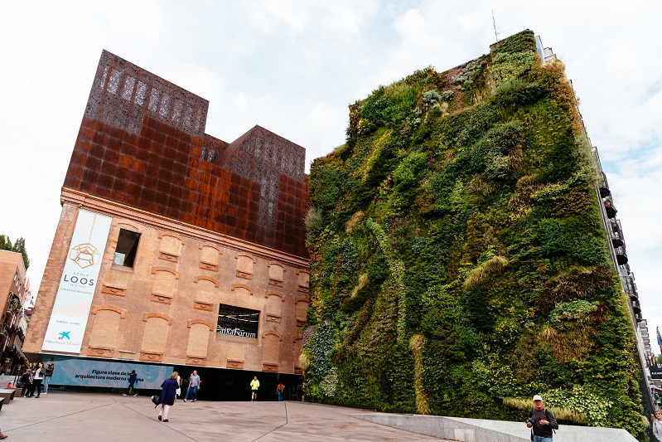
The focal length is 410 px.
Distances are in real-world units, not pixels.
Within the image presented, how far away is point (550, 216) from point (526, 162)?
2.90m

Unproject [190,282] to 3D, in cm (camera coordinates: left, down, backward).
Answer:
(923, 402, -2669)

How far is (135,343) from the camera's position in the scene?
23769 millimetres

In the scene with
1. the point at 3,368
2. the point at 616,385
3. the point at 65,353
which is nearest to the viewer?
the point at 616,385

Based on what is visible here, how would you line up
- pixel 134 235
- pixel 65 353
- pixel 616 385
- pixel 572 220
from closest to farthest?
pixel 616 385 < pixel 572 220 < pixel 65 353 < pixel 134 235

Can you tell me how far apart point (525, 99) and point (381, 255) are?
10.4m

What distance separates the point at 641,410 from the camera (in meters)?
13.2

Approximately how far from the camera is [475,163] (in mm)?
19568

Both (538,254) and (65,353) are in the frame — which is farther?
(65,353)

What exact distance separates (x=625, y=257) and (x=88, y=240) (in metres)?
43.8

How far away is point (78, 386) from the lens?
23.0m

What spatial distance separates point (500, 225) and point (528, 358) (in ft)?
18.4

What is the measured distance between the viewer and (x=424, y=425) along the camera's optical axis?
15.0 meters

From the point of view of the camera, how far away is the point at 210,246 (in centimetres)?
2829

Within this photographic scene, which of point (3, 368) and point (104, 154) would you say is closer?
point (104, 154)

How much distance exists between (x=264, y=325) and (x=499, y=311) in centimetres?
1795

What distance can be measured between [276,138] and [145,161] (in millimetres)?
11367

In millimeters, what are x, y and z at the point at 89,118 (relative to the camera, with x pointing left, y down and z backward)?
(14876, -6317, -25024)

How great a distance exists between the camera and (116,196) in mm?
24965

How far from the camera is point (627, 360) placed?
13.5m

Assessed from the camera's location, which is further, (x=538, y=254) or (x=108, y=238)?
(x=108, y=238)

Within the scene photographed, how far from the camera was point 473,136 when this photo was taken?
20.5m

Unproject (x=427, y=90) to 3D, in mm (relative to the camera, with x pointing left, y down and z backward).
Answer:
(-5758, -7794, -24361)
